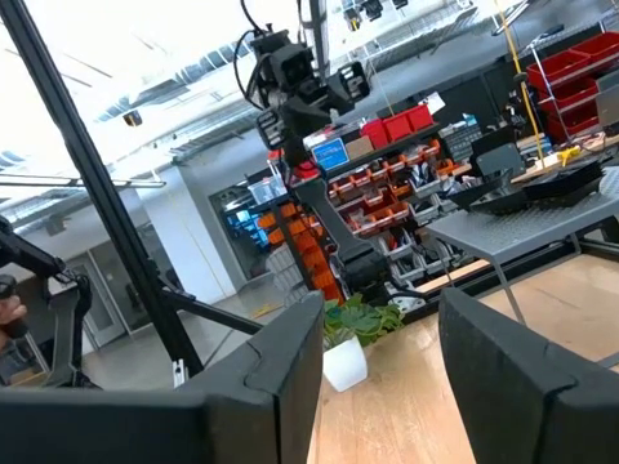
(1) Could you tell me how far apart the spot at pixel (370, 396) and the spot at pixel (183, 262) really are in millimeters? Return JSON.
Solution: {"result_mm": 4661}
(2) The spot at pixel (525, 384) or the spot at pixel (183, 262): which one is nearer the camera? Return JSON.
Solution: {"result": "spot at pixel (525, 384)"}
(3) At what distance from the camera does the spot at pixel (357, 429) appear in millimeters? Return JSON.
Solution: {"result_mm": 478}
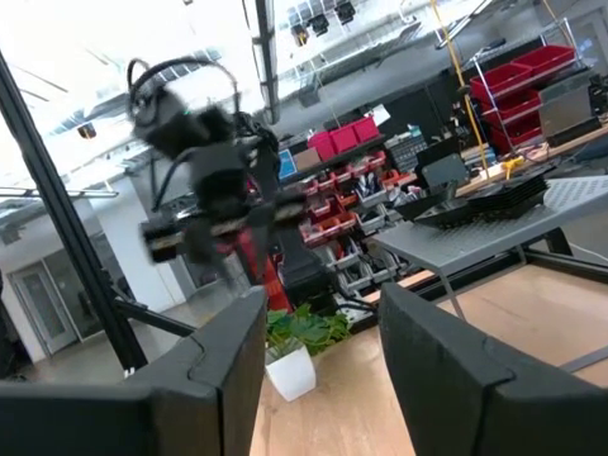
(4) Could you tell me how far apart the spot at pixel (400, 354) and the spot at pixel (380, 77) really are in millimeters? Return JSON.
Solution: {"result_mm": 4790}
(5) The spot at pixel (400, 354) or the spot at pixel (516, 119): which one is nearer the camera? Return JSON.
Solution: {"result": "spot at pixel (400, 354)"}
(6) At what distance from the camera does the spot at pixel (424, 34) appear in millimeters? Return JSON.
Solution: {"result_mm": 4477}
